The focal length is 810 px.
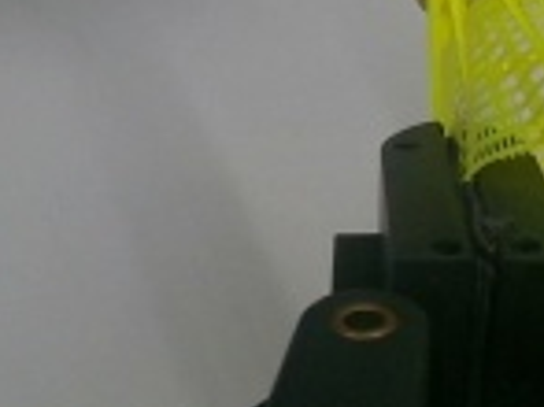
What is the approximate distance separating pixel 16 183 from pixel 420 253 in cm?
15.7

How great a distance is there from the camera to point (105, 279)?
20.1cm

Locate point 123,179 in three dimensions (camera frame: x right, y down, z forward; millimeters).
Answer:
(-37, -7, 216)

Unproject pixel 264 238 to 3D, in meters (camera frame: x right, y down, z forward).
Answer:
(-0.001, 0.009, 0.209)

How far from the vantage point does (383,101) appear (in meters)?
0.235

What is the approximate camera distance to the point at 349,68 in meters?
0.241

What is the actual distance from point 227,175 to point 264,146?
1.4 centimetres

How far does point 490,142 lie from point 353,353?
4.7 cm

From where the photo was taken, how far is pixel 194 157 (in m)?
0.221

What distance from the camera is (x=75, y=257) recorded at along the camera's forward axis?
204mm

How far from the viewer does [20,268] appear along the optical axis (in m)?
0.202

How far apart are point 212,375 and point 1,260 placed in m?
0.058

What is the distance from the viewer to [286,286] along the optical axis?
7.94 inches

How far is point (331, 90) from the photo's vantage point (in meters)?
0.236

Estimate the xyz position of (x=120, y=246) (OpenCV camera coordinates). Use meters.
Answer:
(-0.036, 0.010, 0.206)

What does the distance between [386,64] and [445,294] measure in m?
0.174

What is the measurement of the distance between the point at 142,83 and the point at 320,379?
179 mm

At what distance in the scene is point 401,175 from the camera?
94 millimetres
